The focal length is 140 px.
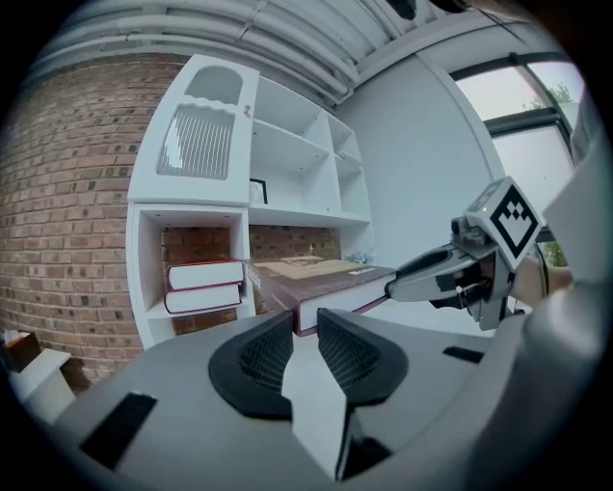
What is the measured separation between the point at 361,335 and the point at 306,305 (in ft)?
0.17

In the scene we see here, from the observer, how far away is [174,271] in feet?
0.78

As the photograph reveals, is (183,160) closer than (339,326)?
No

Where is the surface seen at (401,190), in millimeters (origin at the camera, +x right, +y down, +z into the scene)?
(669, -384, 881)

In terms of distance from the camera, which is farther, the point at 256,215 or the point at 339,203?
the point at 339,203

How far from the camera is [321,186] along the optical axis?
68.1cm

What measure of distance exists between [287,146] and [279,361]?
68.5 cm

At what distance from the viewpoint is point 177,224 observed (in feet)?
1.24

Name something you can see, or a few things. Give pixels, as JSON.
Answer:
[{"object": "book", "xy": [321, 280]}]

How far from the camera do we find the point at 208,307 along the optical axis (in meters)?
0.28

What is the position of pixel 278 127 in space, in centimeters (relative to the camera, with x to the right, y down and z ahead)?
(-10.5, -43.7, 44.4)

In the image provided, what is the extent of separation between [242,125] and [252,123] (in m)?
0.04

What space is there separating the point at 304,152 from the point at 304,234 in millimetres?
452

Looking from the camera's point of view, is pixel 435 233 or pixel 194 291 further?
pixel 435 233

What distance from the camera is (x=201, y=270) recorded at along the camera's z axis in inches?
10.75

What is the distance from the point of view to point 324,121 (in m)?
0.64

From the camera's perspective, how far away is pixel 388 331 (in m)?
0.07

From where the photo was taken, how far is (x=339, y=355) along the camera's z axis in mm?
82
